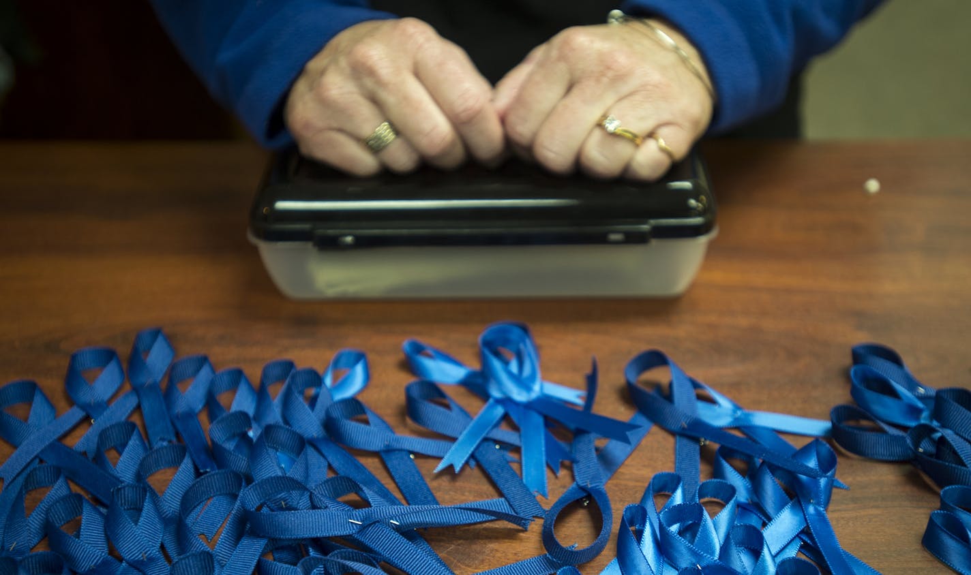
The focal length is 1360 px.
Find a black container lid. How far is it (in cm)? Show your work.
Location: (475, 205)
Endpoints: (254, 205), (712, 205)
Size in pixels = 712 - 254 = 458 px
Actual size ≈ 19.5 cm
Distance = focal length · actual size / size in pixels = 1360 · 19.5 / 458 = 57.9 cm
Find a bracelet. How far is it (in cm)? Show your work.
Location: (666, 43)
Endpoints: (611, 9), (716, 97)
Size in pixels = √((716 - 611)² + (97 - 9)²) = 137 px
Actual size ≈ 6.0 cm
Distance = focal length · actual size / size in pixels = 1360 · 6.0 / 137 = 59.6 cm
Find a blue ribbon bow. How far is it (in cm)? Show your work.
Location: (512, 398)
Endpoints: (407, 343), (629, 441)
Size in pixels = √((629 - 407)² + (441 - 343)²) = 243 px
Actual size ≈ 10.0 cm
Distance = focal length · actual size / size in pixels = 1360 · 10.0 / 243 = 56.0 cm
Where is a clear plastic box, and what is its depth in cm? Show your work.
Location: (479, 231)
Endpoints: (249, 231), (712, 235)
Size in pixels = √((712 - 249)² + (235 - 231)²) = 463 px
Actual size ≈ 19.8 cm
Distance = focal length · actual size / size in pixels = 1360 · 19.8 / 463 = 58.2 cm
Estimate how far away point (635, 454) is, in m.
0.536
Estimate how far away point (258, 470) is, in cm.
52.5
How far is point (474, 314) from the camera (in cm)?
60.6
